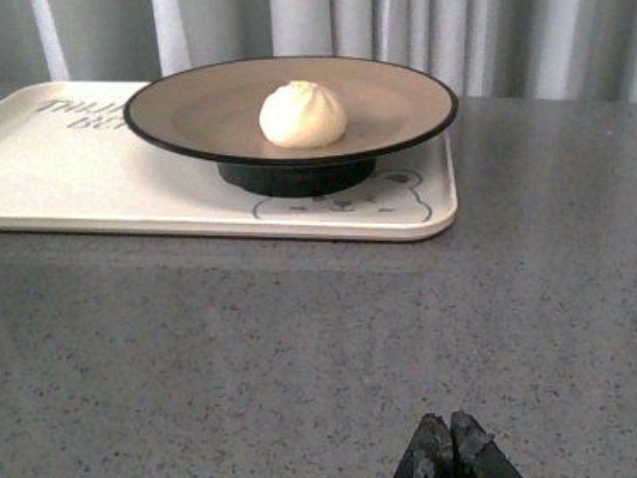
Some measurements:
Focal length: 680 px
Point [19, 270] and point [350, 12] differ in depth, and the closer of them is point [19, 270].
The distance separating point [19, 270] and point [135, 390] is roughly 137 mm.
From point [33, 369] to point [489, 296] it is 222 mm.
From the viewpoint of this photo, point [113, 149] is 548 mm away.
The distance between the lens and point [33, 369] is 313 mm.
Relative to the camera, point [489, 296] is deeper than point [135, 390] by 52 mm.
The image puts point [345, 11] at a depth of 636 mm.
